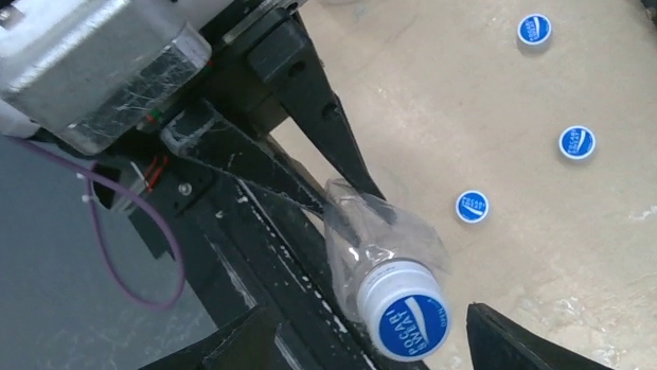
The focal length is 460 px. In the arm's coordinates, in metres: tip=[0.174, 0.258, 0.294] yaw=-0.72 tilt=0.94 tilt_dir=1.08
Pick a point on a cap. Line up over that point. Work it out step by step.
Cap: pixel (406, 323)
Where the gripper would land: (383, 312)
Gap right in the picture ~ 0.007 m
Gap up in the picture ~ -0.005 m
Picture right, in the arm's axes = (cos(yaw), sin(yaw)) = (cos(-0.72), sin(-0.72)) = (0.752, -0.659)
Picture up, in the arm's axes = (-sin(yaw), cos(yaw)) = (0.659, 0.752)
Move = gap right * picture right + gap up * picture up = 0.007 * (0.752, -0.659) + (-0.005) * (0.659, 0.752) = (0.002, -0.008) m
Target = tip + move = (0.174, 0.258) + (0.002, -0.008) = (0.176, 0.250) m
Distance to move = sqrt(0.002**2 + (-0.008)**2) = 0.008 m
Lined up to begin with (within 0.02 m)? 0.008 < 0.02, so yes
